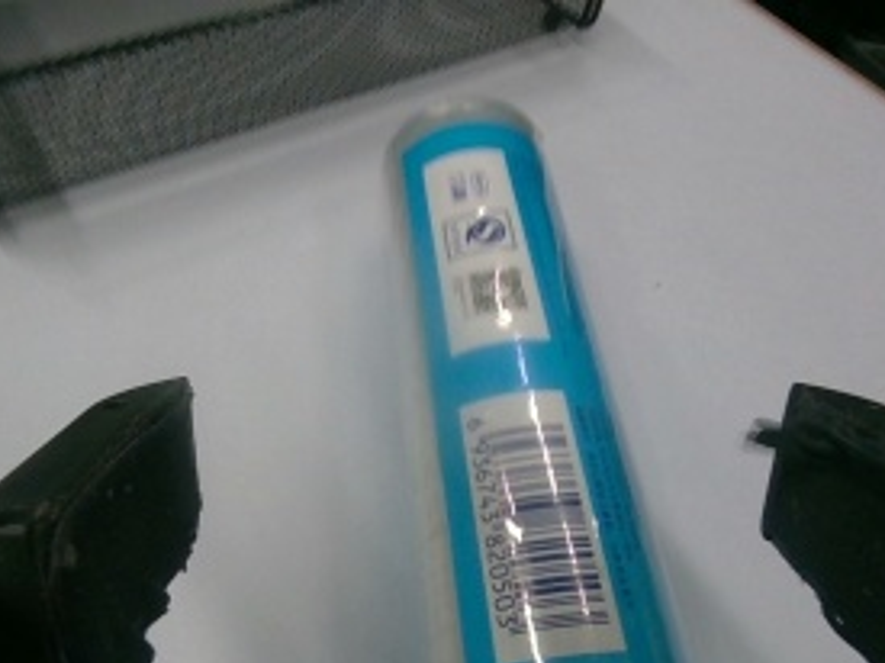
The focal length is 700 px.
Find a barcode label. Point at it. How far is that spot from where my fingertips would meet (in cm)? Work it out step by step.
Where the fingertips would meet: at (466, 426), depth ≈ 11.2 cm
Barcode label: at (545, 580), depth ≈ 14.5 cm
Forward = object depth − fingertip depth = 14.5 − 11.2 = 3.3 cm
Right of the fingertips ≈ 1.9 cm
Down from the fingertips ≈ 3.4 cm
Total distance = √(forward² + right² + down²) = √(3.3² + 1.9² + 3.4²) = 5.1 cm
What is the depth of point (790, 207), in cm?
31.2
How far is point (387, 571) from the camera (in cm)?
20.1
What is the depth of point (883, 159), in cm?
34.0
